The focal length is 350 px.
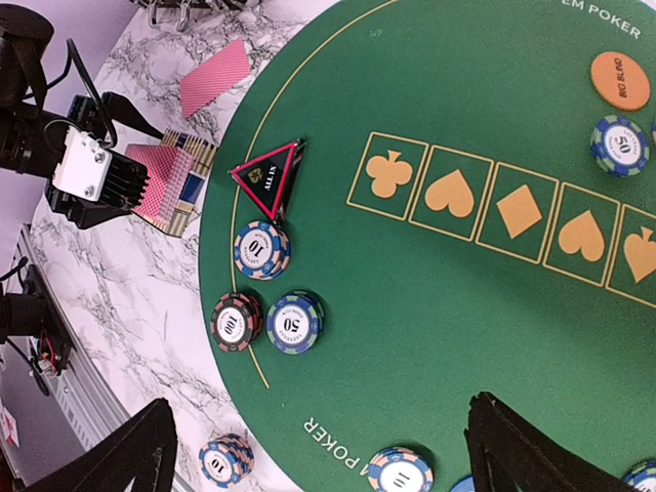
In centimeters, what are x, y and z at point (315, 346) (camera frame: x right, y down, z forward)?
(-0.3, 7.1, 23.5)

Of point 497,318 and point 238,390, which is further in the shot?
point 238,390

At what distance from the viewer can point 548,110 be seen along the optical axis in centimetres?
19.2

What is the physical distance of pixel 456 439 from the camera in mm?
186

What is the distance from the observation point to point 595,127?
177 mm

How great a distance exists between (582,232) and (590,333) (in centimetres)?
6.2

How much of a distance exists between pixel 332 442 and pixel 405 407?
5.8 cm

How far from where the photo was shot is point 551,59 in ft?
0.634

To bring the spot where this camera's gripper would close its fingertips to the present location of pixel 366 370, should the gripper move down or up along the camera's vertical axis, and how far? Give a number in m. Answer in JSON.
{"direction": "down", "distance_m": 0.031}

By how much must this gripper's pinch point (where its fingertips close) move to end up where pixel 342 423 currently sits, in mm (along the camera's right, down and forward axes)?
(14, 70, 124)

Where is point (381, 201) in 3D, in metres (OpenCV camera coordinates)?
(0.041, -0.028, 0.232)

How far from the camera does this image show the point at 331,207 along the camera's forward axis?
24.6cm

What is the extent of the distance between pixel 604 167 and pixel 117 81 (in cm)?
57.1

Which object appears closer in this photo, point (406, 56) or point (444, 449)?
point (444, 449)

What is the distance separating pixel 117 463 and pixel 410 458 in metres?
0.183

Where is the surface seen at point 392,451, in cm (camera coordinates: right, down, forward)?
(4.6, 13.2, 19.5)

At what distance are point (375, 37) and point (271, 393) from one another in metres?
0.291

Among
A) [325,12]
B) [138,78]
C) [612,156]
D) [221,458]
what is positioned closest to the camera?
[612,156]

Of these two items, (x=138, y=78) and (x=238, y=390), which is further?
(x=138, y=78)

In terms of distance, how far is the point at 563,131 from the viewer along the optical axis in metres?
0.187

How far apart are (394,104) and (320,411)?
224mm

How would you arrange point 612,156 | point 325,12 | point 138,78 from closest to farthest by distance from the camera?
point 612,156
point 325,12
point 138,78

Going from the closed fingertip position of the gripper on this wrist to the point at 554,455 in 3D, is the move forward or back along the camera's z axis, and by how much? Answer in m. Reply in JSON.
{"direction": "back", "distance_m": 0.038}

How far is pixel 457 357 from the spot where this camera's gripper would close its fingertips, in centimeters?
13.3

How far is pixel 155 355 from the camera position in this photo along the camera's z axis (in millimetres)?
299

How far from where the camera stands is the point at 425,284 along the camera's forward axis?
0.212m

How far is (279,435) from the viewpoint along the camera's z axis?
23.4 centimetres
